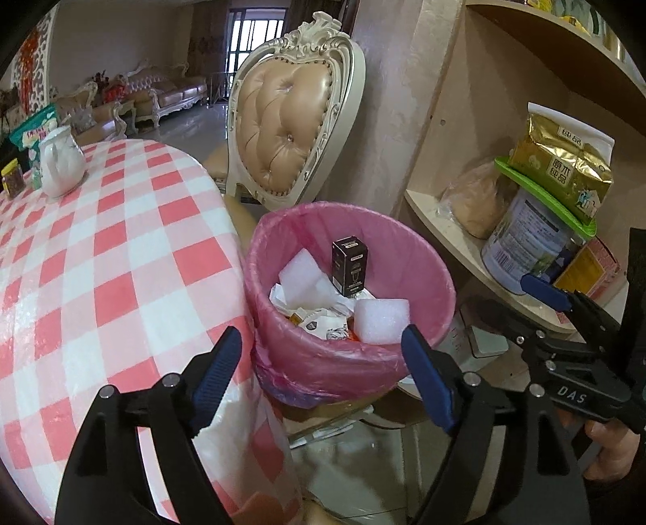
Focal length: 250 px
A ruler laid along the black carton at (349,271) would read about 97 mm.
To grasp the black carton at (349,271), the gripper must open about 53 mm.
Of the pink-lined bin at (343,364) and the tufted chair at (291,121), the one with the larger depth is the tufted chair.
The estimated depth of the black carton at (349,271) from the camera is 367 mm.
